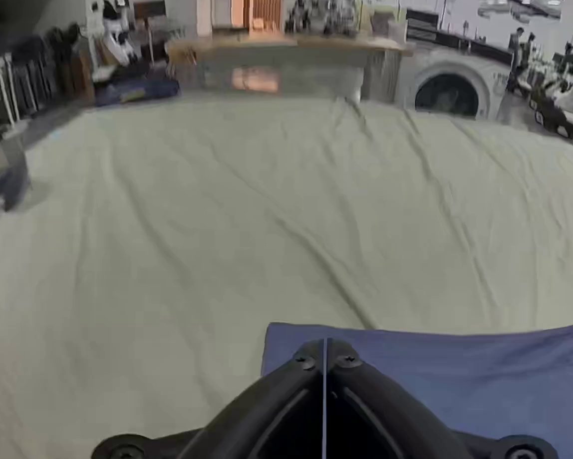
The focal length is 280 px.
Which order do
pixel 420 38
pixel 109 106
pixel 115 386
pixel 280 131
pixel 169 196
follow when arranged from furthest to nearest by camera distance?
pixel 420 38 → pixel 109 106 → pixel 280 131 → pixel 169 196 → pixel 115 386

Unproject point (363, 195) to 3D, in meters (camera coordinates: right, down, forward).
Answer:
(0.110, -0.049, 0.395)

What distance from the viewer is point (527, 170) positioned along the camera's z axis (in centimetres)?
48.4

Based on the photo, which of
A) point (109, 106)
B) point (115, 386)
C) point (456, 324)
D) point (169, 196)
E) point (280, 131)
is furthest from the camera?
point (109, 106)

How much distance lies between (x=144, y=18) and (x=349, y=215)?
5.508 m

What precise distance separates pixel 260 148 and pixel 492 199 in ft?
1.389

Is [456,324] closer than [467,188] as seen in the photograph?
Yes

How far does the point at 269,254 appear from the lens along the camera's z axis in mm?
307

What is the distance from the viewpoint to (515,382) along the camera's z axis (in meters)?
0.190

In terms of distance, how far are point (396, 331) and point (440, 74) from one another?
4.397 ft

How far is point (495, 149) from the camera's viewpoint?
1.832ft

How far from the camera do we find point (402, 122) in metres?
0.643

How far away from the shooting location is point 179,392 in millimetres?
197

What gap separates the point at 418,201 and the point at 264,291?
0.266 metres

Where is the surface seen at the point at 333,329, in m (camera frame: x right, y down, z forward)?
(0.040, 0.090, 0.243)

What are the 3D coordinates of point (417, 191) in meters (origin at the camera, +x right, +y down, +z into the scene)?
(0.204, -0.059, 0.409)

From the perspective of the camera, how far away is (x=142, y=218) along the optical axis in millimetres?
340

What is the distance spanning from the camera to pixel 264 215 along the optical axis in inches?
13.93

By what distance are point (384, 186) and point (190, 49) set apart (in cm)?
65.5

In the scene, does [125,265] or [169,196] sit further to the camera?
[169,196]

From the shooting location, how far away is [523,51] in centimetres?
384.6

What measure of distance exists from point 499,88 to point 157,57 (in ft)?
16.918

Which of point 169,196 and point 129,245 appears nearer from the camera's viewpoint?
point 129,245
